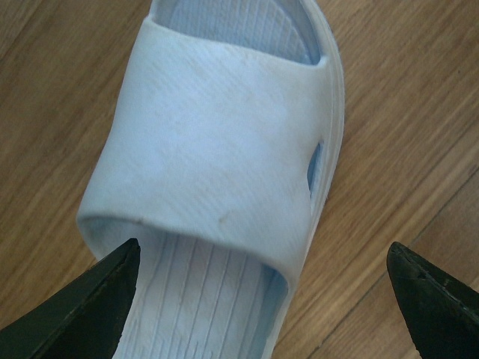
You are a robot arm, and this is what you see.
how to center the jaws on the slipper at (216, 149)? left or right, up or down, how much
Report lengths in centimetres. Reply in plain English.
To aim the arm at the slipper at (216, 149), jog it 2 centimeters to the left and 3 centimeters up.
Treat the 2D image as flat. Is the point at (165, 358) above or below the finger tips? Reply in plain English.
The point at (165, 358) appears below the finger tips in the 2D image.
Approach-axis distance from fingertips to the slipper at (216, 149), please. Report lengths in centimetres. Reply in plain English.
Along the tool axis, the slipper at (216, 149) sits beyond the tool tip by 1 centimeter.
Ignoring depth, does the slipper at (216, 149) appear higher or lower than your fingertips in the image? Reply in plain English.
In the image, the slipper at (216, 149) appears higher than the fingertips.
